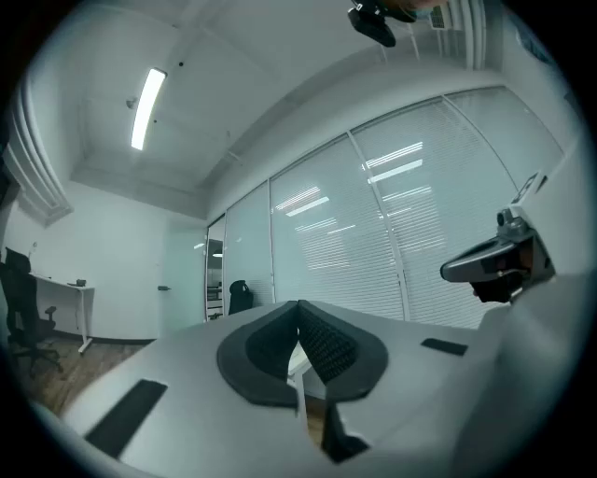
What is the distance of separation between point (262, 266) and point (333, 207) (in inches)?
39.35

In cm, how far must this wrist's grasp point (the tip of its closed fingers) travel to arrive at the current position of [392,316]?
102.8

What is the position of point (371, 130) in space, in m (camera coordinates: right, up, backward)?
(0.728, 1.042, -1.099)

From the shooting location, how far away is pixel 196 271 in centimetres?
250.3

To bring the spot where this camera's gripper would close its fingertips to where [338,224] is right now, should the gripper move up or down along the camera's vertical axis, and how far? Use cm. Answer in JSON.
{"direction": "up", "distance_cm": 14.8}

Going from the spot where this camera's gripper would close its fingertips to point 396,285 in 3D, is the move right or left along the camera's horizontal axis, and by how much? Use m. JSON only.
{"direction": "right", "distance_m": 0.656}

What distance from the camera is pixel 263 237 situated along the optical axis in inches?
64.91

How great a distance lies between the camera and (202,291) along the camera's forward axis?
2487 mm

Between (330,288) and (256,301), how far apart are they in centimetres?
94.3

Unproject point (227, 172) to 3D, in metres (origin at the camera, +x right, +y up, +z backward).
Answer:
(-1.609, 1.453, -2.852)

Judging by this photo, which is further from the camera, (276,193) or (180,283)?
(180,283)

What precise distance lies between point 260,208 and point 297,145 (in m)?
0.966

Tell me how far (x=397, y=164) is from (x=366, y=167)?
26.6 cm

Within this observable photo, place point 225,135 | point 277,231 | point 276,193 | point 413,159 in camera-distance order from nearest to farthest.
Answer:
point 413,159, point 277,231, point 276,193, point 225,135

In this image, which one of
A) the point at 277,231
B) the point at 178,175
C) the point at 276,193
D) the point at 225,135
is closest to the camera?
the point at 277,231

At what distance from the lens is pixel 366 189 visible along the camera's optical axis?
1.054m

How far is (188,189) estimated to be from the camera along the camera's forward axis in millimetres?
2763

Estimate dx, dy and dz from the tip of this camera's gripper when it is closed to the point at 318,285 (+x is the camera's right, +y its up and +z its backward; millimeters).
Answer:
(165, -359, -1021)

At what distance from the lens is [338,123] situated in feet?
4.373

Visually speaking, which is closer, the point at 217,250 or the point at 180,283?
the point at 180,283

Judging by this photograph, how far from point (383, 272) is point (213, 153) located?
10.942ft

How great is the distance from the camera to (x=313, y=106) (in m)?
1.627

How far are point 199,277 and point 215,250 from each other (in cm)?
72.8

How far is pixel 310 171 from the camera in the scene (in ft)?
4.749

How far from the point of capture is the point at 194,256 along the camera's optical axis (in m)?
2.555

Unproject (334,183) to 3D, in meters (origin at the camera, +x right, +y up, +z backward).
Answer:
(0.340, 0.489, -1.241)

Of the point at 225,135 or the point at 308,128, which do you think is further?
the point at 225,135
